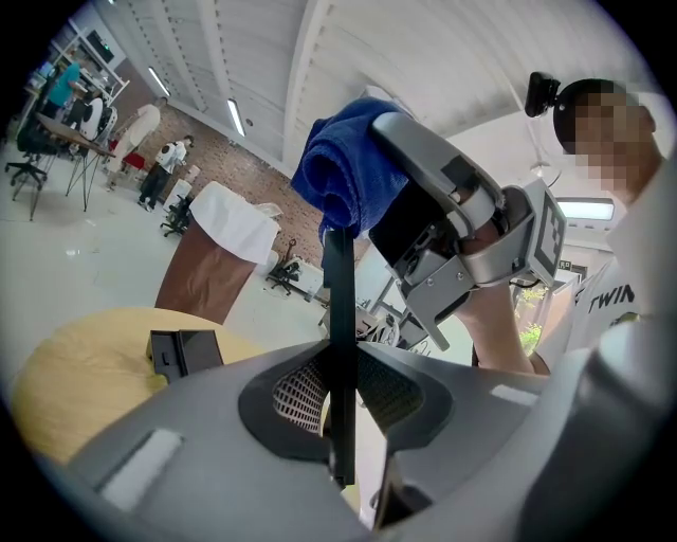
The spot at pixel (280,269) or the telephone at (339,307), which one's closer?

telephone at (339,307)

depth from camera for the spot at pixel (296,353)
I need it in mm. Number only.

70

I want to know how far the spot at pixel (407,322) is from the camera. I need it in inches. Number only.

68.1

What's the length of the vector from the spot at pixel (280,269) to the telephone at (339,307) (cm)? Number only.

353.2

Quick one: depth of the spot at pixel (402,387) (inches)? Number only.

2.0

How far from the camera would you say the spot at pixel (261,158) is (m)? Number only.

3.454

